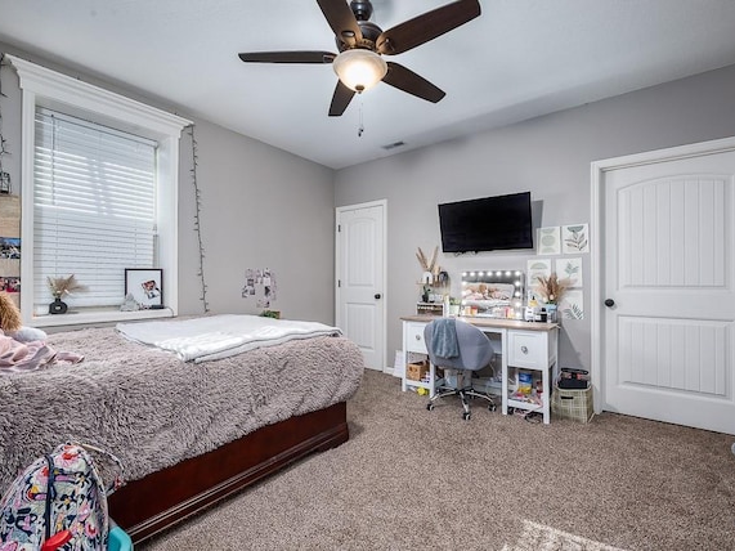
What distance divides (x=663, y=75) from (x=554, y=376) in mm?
2431

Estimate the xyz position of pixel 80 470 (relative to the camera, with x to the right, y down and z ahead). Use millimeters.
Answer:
(-889, 605, 1119)

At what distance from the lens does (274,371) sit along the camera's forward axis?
1934 mm

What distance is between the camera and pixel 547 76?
2570mm

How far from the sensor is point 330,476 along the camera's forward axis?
77.0 inches

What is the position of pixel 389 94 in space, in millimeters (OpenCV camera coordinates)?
(179, -1440, 2823)

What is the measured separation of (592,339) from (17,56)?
15.0 feet

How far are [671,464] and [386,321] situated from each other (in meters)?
2.71

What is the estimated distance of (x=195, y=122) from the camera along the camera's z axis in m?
3.25

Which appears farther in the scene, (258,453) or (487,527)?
(258,453)

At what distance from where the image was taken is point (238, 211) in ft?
11.8

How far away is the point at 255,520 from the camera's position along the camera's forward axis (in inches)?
63.7

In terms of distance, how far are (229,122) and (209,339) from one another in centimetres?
236

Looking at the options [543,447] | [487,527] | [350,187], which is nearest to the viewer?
[487,527]

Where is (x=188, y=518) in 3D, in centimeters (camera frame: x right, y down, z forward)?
(-81, 110, 162)

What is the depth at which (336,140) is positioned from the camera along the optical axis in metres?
3.78

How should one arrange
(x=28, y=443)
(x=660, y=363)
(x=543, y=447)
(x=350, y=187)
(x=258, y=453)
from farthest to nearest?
(x=350, y=187) > (x=660, y=363) > (x=543, y=447) > (x=258, y=453) > (x=28, y=443)

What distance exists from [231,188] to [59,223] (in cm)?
136

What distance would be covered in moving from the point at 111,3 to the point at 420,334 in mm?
3124

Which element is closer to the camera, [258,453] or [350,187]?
[258,453]

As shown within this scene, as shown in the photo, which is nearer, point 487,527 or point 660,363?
point 487,527

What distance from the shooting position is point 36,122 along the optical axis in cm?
249

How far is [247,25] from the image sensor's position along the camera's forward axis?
6.84 ft
